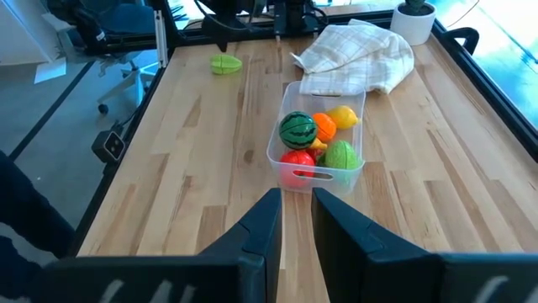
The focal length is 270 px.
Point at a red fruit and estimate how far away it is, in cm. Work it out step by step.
Location: (298, 156)
Edges: (297, 151), (297, 187)
Size in pixels = 187 - 151 = 36 px
Real size ≈ 5.6 cm
Depth = focal length × real size / size in pixels = 270 × 5.6 / 36 = 42.0 cm
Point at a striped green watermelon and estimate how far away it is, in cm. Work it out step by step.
Location: (298, 129)
Edges: (284, 117), (310, 143)
Size in pixels = √((310 - 284)² + (143 - 117)²) = 37 px
Real size ≈ 5.8 cm
Depth = focal length × real size / size in pixels = 270 × 5.8 / 37 = 42.3 cm
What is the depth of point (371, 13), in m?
0.776
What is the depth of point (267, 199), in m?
0.093
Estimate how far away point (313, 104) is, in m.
0.572
